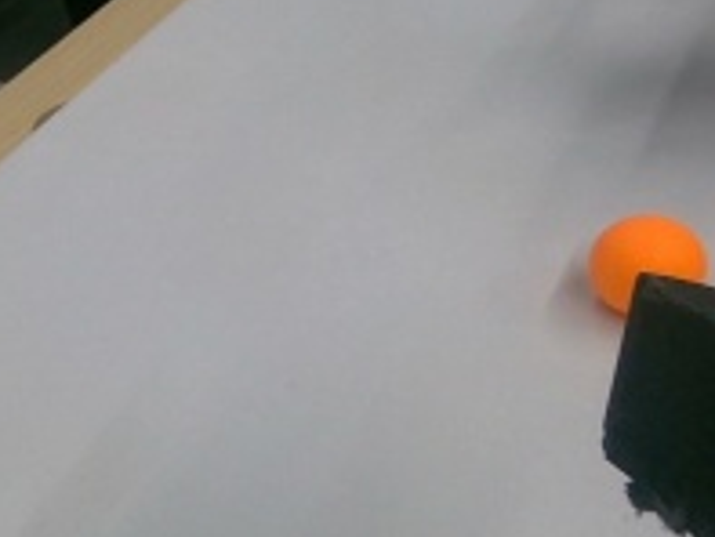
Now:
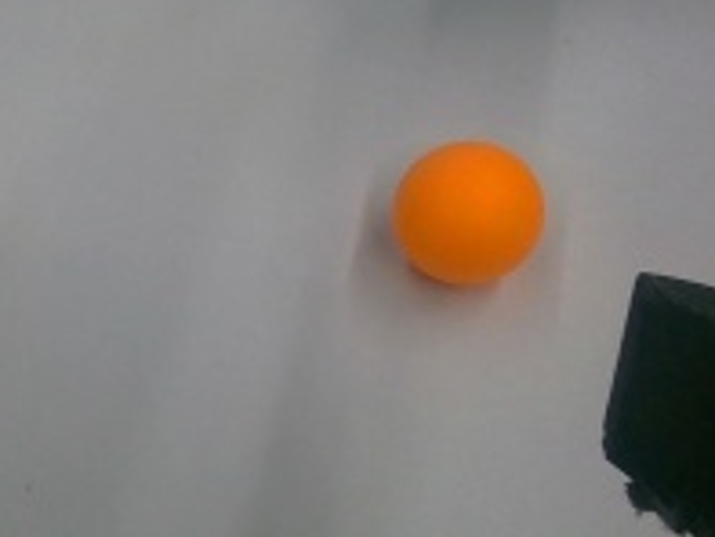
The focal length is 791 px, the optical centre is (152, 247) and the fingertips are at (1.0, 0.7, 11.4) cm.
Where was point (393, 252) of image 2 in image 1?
[586, 291]
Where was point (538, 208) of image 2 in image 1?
[702, 263]
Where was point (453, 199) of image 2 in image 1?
[631, 252]
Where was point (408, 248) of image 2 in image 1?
[597, 288]
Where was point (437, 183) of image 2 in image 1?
[620, 241]
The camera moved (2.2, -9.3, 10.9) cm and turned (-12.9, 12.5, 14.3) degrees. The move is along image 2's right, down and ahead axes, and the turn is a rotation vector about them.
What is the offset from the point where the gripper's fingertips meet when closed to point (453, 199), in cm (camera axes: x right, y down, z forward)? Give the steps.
In image 1: (631, 252)
Lens distortion: small
With the camera's turn undone = (631, 252) rotated by (12.9, -12.5, -14.3) degrees = (400, -12)
Disparity in y = -12 - 199 = -211 px
Pixels from centre = -12 - 247 = -259 px
Depth = (focal length * move down - pixels from centre * move ahead) / disparity = (791 * (-9.3) - (-259) * 10.9) / (-211) = (-7356.3 - (-2823.1)) / (-211) = -4533.2 / (-211) = 21.5 cm
Right of the camera = (x - centre x) * depth / focal length = (453 - 152) * 21.5 / 791 = 8.2 cm
Down from the camera = (y - centre y) * depth / focal length = (199 - 247) * 21.5 / 791 = -1.3 cm
From the fingertips = (right, down, depth) - fingertips = (8.2, -1.3, 21.5) - (1.0, 0.7, 11.4) = (7.2, -2.0, 10.1) cm
Between the fingers? no
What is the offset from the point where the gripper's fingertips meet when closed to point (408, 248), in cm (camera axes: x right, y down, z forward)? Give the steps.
In image 1: (597, 288)
Lens distortion: small
With the camera's turn undone = (597, 288) rotated by (12.9, -12.5, -14.3) degrees = (377, 30)
Disparity in y = 30 - 248 = -218 px
Pixels from centre = 30 - 247 = -217 px
Depth = (focal length * move down - pixels from centre * move ahead) / disparity = (791 * (-9.3) - (-217) * 10.9) / (-218) = (-7356.3 - (-2365.3)) / (-218) = -4991 / (-218) = 22.9 cm
Right of the camera = (x - centre x) * depth / focal length = (408 - 152) * 22.9 / 791 = 7.4 cm
Down from the camera = (y - centre y) * depth / focal length = (248 - 247) * 22.9 / 791 = 0.0 cm
From the fingertips = (right, down, depth) - fingertips = (7.4, 0.0, 22.9) - (1.0, 0.7, 11.4) = (6.4, -0.7, 11.5) cm
Between the fingers? no
